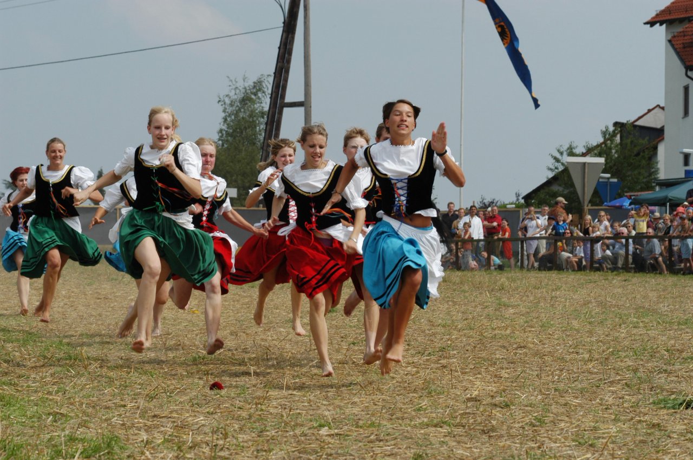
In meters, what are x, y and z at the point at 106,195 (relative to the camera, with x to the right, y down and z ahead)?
(-2.06, -0.30, 8.12)

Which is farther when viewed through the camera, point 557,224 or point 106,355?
point 557,224

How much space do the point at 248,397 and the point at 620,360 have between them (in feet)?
10.1

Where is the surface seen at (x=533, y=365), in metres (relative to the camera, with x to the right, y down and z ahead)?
(1.38, 1.00, 7.00)

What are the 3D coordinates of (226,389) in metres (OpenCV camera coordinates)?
(-0.75, 0.99, 5.88)

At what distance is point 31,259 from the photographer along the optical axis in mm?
10172

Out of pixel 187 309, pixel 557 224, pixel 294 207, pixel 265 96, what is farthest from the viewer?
pixel 265 96

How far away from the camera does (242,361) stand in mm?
7383

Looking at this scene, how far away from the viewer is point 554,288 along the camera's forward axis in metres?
15.2

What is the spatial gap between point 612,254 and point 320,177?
13096 millimetres

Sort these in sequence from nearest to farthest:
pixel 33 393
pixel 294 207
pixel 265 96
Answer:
pixel 33 393 < pixel 294 207 < pixel 265 96

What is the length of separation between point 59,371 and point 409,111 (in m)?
3.01

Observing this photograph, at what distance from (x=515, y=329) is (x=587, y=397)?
12.4 feet

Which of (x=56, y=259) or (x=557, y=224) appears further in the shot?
(x=557, y=224)

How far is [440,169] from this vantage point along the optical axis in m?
6.30

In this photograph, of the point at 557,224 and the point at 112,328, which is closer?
the point at 112,328

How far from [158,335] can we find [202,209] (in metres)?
1.47

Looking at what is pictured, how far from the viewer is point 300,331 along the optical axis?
891 centimetres

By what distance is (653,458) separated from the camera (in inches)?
163

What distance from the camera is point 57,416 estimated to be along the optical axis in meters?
4.92

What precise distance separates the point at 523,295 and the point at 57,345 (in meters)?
7.76

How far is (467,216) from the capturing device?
22.6m

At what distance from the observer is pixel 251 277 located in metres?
8.62
